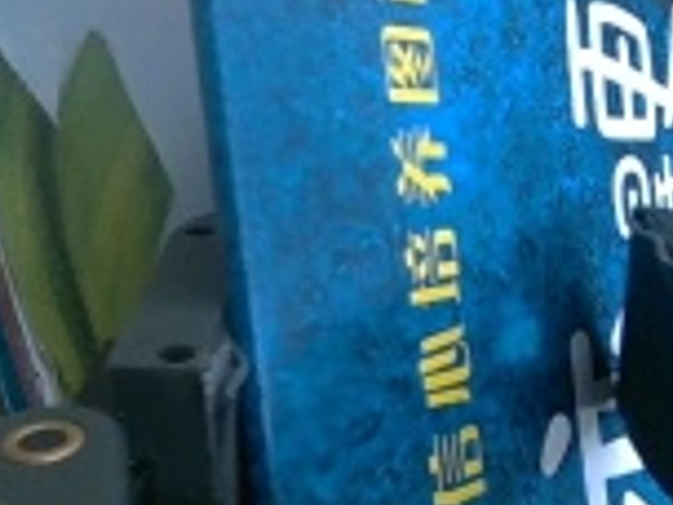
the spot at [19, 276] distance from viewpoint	11.9 cm
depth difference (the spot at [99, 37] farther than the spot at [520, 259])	3.7 cm
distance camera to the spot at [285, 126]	8.3 cm
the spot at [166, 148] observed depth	13.4 cm
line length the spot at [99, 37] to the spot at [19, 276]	3.9 cm
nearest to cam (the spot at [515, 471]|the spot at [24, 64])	the spot at [515, 471]
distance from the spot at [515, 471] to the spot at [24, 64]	8.5 cm
